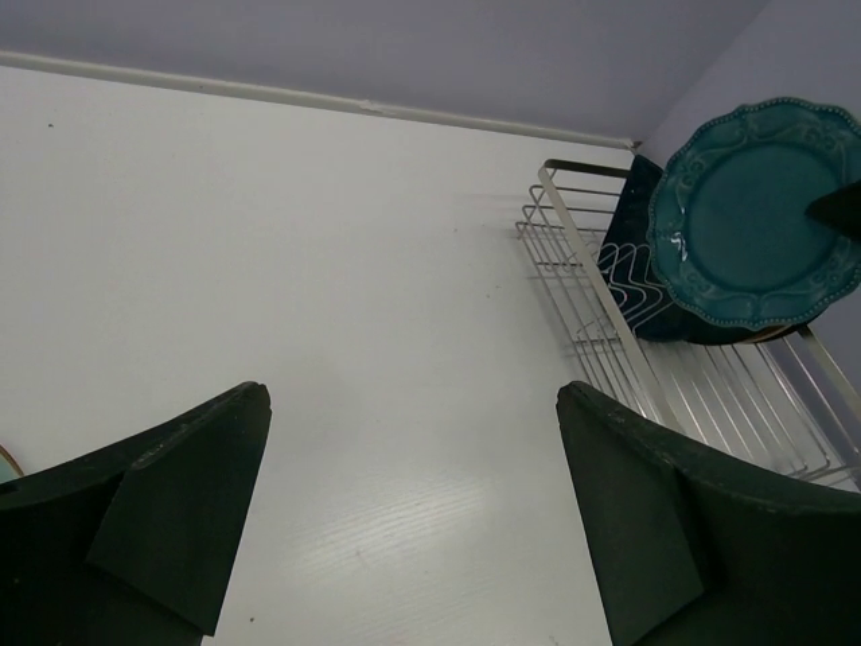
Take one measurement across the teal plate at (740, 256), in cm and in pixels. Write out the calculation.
Actual size ≈ 19.5 cm
Edges: (754, 105), (754, 329)
Size in pixels = 329 - 105 = 224 px
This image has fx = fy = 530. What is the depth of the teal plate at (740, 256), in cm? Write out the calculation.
Depth = focal length × actual size / size in pixels = 530 × 19.5 / 224 = 46.1 cm
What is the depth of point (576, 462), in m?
0.135
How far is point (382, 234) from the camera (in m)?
0.566
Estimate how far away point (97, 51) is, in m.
0.533
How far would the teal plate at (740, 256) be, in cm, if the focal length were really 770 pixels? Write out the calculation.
Depth = focal length × actual size / size in pixels = 770 × 19.5 / 224 = 67.0 cm
